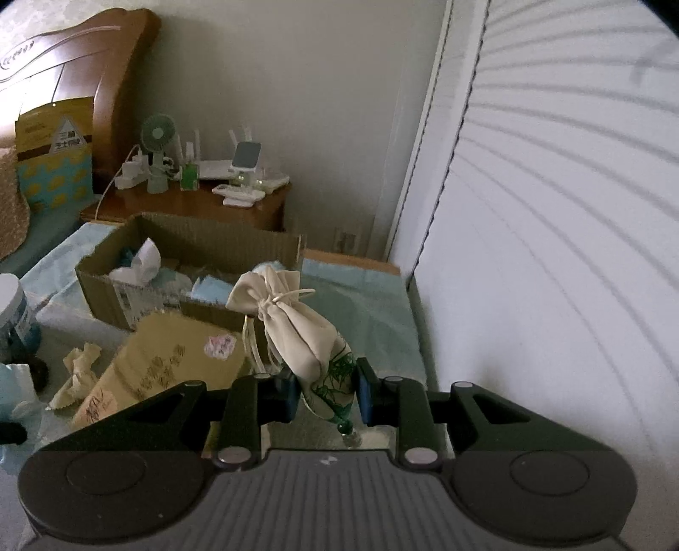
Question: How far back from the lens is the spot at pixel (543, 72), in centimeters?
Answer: Approx. 16.2 centimeters

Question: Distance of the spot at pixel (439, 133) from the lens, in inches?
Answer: Approx. 22.2 inches

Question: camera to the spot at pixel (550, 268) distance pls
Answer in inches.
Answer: Approx. 6.5 inches

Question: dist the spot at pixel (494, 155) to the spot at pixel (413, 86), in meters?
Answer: Approx. 0.625 meters

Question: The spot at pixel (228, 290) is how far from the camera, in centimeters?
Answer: Approx. 29.8 centimeters

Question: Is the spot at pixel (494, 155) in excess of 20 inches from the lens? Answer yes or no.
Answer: No

